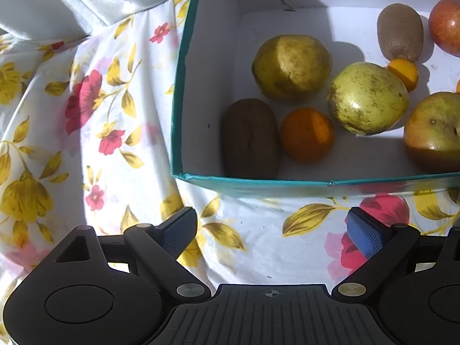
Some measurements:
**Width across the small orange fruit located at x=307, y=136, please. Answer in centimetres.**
4.1 centimetres

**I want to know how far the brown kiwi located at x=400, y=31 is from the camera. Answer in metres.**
0.210 metres

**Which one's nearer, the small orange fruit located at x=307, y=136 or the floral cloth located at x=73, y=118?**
the small orange fruit

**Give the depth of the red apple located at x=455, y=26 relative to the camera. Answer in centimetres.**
19.3 centimetres

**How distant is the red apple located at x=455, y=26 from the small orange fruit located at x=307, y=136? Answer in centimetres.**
17.8 centimetres

